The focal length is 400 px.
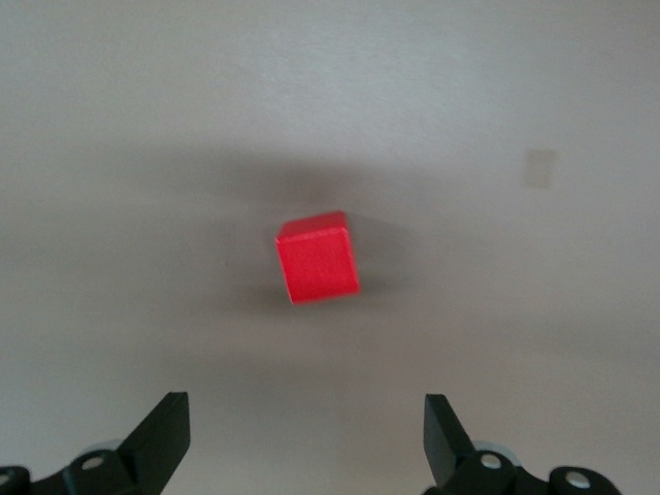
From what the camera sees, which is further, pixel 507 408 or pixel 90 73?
pixel 507 408

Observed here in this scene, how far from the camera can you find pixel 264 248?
1.047 feet

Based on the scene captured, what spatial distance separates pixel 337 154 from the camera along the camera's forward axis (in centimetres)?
29.7

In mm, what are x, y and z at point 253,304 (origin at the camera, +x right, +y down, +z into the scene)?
(-67, 44, 334)

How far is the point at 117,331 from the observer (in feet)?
1.119

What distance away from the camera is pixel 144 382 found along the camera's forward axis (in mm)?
357

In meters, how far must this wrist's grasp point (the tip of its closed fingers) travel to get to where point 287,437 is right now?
0.242

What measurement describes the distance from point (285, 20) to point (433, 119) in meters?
0.123

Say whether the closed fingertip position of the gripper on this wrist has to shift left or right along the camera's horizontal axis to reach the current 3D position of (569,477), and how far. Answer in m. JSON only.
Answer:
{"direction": "right", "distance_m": 0.068}

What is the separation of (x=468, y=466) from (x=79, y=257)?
32.8cm

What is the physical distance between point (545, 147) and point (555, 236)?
7.1cm

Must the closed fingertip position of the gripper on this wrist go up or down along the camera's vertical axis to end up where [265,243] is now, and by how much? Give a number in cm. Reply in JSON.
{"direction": "up", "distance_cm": 6.9}

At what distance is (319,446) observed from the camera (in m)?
0.378

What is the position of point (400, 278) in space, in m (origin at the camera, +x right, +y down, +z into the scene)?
(0.055, 0.022, 0.327)

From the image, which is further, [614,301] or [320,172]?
[614,301]

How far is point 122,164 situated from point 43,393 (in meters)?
0.229

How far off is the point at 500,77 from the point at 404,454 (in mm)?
337

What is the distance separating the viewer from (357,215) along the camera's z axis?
311 mm

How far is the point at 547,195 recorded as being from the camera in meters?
0.306

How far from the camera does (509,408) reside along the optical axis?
1.201ft

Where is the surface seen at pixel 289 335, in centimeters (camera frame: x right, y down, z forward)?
(-3.8, 7.2, 34.3)

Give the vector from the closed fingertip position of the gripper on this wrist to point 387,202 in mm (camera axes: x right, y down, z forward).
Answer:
(52, -100, 144)

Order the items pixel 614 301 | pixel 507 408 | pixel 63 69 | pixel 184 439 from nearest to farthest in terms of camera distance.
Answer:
pixel 184 439 → pixel 63 69 → pixel 614 301 → pixel 507 408

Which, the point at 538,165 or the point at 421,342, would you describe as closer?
the point at 538,165

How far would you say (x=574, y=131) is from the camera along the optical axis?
0.292 meters

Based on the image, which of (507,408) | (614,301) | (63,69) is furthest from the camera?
(507,408)

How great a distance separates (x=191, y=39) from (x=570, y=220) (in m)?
0.312
